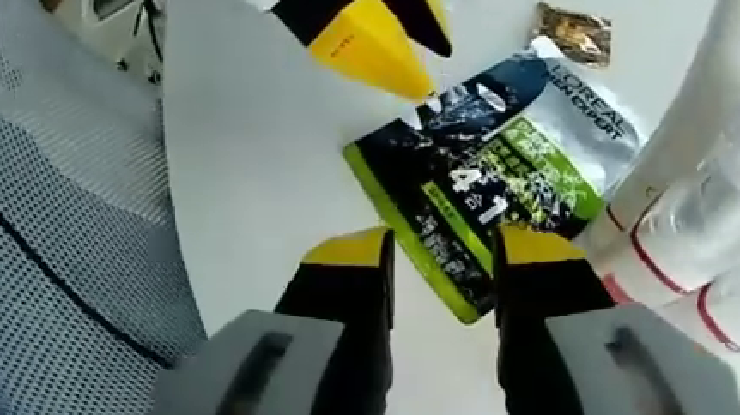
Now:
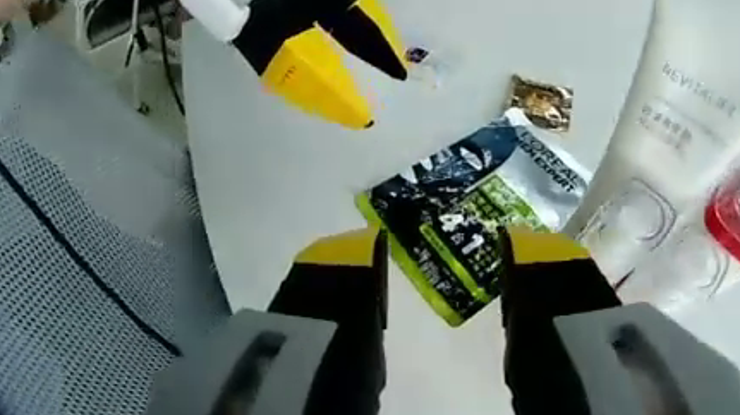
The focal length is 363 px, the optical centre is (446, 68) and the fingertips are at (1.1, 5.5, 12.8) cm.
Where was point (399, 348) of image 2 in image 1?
[402, 342]
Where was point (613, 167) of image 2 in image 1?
[715, 87]
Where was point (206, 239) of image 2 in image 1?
[170, 198]
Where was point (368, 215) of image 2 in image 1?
[360, 172]
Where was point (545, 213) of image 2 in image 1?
[587, 167]
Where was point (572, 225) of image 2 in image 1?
[631, 185]
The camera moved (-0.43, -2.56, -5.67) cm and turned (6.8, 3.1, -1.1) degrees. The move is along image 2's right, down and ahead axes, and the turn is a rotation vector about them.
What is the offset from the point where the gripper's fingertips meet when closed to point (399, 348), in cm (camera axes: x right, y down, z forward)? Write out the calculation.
In image 1: (402, 342)
Lens distortion: too large to triangulate
Estimated depth ≈ 15.8 cm
Right of the camera ≈ -2.6 cm
Down from the camera ≈ 15.8 cm
Offset = (right, down, depth) − fingertips = (-2.6, 15.8, 15.8) − (1.1, 5.5, 12.8) = (-3.7, 10.3, 3.0) cm
Between the fingers? no
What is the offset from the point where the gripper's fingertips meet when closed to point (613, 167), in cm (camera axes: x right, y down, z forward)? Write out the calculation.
In image 1: (715, 87)
Lens distortion: too large to triangulate
Estimated depth ≈ 13.7 cm
Right of the camera ≈ 7.1 cm
Down from the camera ≈ 4.2 cm
Offset = (right, down, depth) − fingertips = (7.1, 4.2, 13.7) − (1.1, 5.5, 12.8) = (6.0, -1.3, 0.9) cm
Between the fingers? no
